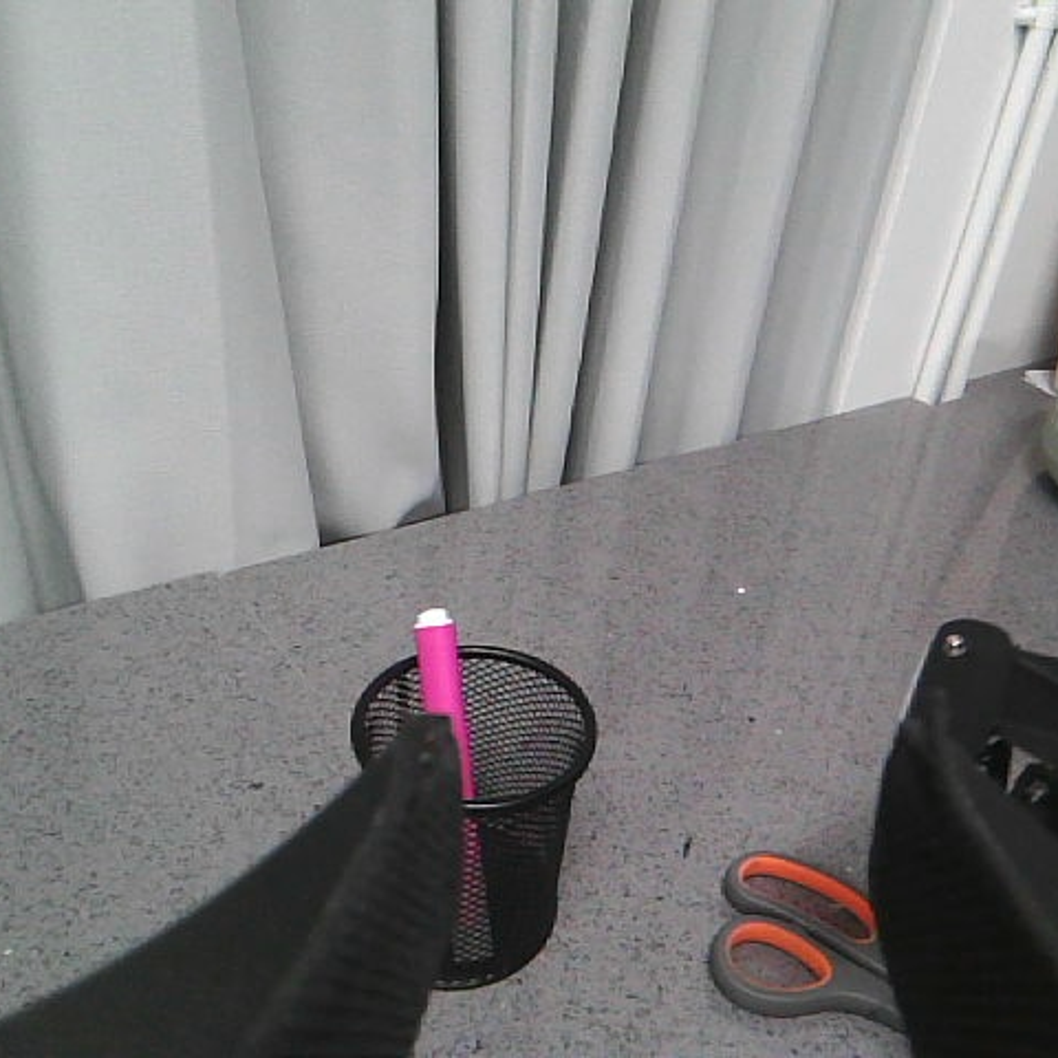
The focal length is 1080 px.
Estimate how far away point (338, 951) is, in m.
0.07
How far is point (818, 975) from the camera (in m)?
0.45
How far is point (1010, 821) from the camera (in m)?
0.09
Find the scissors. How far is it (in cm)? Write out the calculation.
Position in the image: (807, 915)
Endpoints: (803, 1012), (820, 872)
Size in pixels = √((820 - 803)² + (1012 - 872)²) = 141 px
Actual size ≈ 6.1 cm
Depth = focal length × actual size / size in pixels = 1080 × 6.1 / 141 = 46.7 cm
